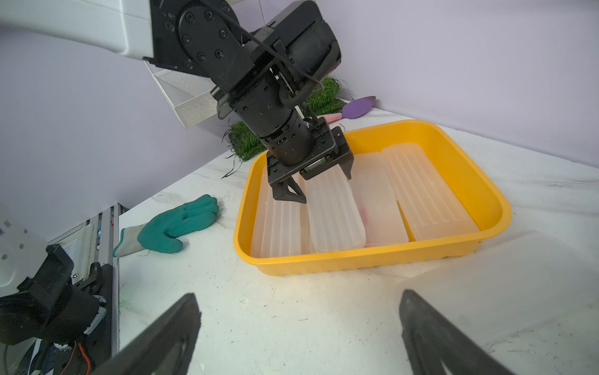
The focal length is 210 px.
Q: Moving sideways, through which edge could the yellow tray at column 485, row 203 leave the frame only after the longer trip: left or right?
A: Left
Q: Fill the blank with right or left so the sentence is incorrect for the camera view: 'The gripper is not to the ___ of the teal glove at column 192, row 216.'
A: Right
